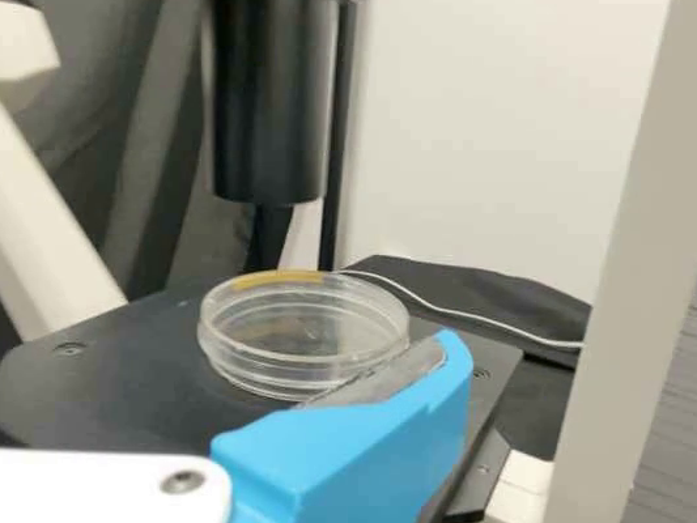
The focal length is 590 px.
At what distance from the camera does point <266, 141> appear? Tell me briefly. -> From the lens, point <266, 141> is about 7.3 inches away.
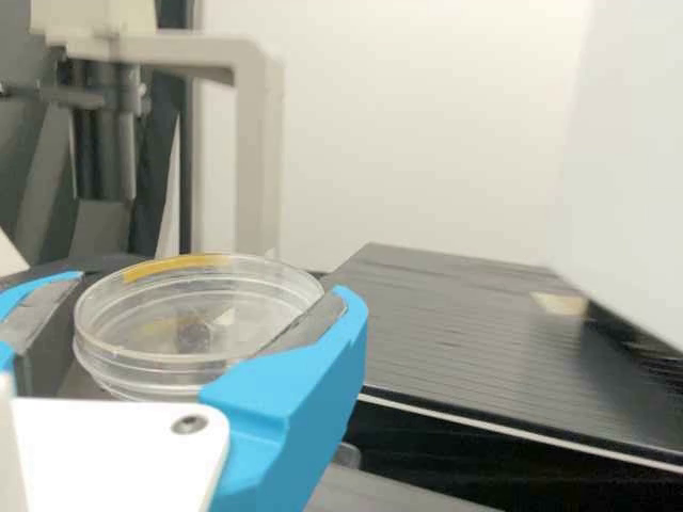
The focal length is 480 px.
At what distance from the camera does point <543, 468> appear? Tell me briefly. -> From the lens, point <543, 468> is about 10.7 inches away.
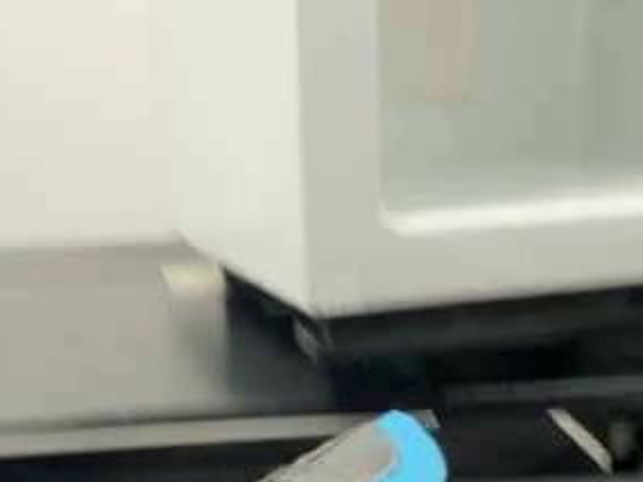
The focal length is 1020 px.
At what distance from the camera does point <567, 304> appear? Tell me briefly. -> From the lens, point <567, 304> is about 15.9 inches away.
